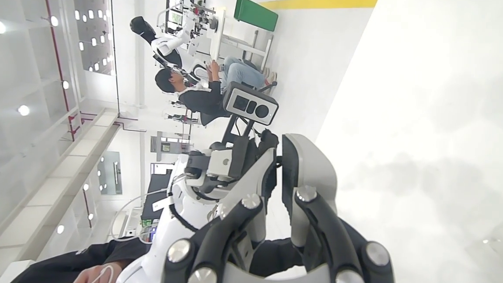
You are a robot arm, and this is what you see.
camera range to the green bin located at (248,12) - 2.15 m.
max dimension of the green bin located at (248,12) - 0.49 m.
